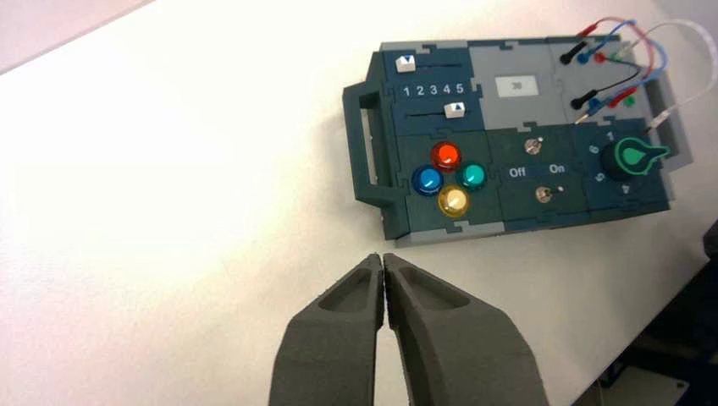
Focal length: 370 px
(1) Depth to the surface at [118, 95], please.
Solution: The surface at [118, 95] sits about 433 millimetres away.
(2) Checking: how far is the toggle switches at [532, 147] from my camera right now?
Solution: Somewhere near 388 millimetres.
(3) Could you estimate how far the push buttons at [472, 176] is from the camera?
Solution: Its depth is about 367 millimetres.
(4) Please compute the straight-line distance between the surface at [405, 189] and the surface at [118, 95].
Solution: Straight line: 358 millimetres.
